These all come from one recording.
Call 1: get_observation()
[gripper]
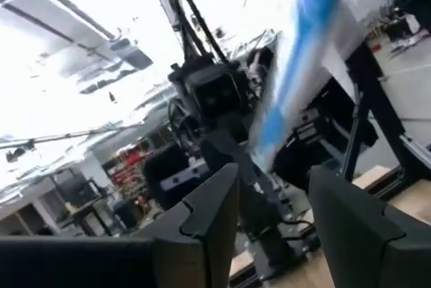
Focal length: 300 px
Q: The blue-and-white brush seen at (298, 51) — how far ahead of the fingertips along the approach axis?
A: about 21 mm
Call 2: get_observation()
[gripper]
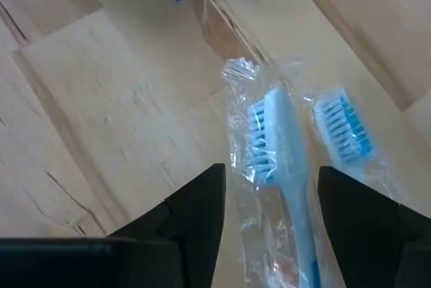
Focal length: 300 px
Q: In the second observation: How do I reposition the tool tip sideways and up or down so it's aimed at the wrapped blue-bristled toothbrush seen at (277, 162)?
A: right: 1 mm and up: 3 mm
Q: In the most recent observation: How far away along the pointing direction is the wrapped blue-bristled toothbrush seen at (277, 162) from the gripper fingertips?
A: about 11 mm
